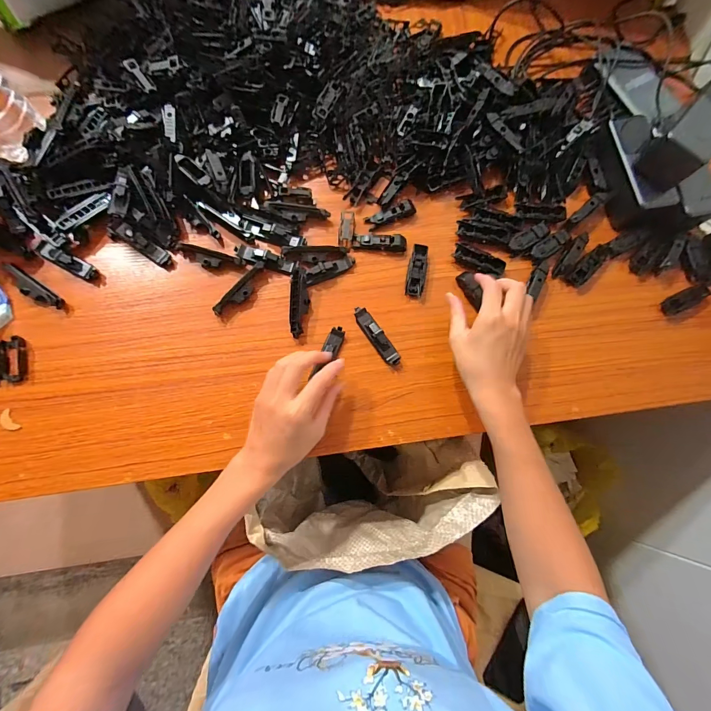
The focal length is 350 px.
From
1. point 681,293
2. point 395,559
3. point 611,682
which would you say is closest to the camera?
point 611,682

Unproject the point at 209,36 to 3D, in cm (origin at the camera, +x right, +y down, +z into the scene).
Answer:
(-17.2, -37.6, 41.6)

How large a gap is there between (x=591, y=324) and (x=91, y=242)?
2.022 ft

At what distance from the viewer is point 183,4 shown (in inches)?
16.25

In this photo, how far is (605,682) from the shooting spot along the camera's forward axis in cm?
23.5

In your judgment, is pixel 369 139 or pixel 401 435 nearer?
pixel 401 435

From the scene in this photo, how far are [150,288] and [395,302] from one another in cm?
29.0

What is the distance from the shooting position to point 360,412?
1.313ft

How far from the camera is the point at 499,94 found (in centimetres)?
45.4

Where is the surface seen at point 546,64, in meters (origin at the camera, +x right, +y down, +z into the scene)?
(0.285, -0.433, 0.525)

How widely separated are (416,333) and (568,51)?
51.2 cm

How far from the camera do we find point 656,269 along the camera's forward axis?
462 mm

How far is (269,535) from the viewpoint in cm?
42.8

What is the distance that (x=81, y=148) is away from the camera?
413mm

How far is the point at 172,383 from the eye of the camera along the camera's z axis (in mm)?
398

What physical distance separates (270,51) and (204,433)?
1.496 ft

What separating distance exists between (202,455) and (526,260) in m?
0.46

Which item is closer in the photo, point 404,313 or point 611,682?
point 611,682

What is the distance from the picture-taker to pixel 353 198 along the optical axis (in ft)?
1.48

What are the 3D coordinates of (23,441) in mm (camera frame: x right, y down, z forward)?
(-354, 92, 376)

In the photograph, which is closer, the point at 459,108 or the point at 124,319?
the point at 124,319

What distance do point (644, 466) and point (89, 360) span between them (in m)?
0.94

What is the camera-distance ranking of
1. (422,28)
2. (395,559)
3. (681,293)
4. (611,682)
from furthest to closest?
(422,28)
(681,293)
(395,559)
(611,682)
